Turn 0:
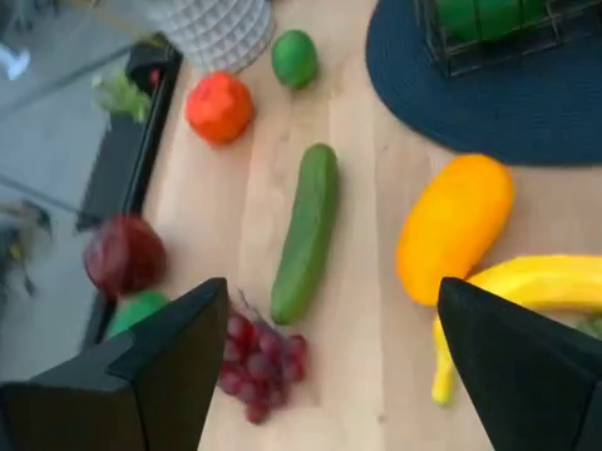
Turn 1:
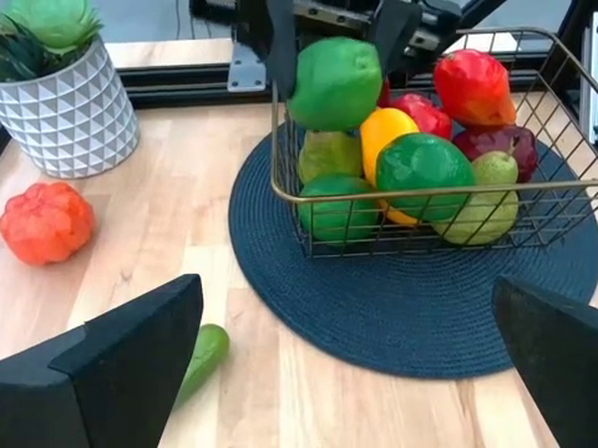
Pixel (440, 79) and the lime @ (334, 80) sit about 228mm from each other.
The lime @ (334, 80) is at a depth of 213mm.
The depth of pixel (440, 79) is 394mm.
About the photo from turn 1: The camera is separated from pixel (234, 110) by 545mm.
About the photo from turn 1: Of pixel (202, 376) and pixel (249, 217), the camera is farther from pixel (249, 217).
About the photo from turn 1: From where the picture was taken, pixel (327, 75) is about 214mm away.
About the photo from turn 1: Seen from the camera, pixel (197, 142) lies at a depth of 507mm.
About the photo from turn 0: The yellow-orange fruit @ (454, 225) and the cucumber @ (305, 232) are 118mm apart.
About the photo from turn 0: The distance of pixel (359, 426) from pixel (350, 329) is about 68mm.
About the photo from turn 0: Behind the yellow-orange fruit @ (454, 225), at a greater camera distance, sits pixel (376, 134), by 124mm.
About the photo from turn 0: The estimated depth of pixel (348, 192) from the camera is 370mm.
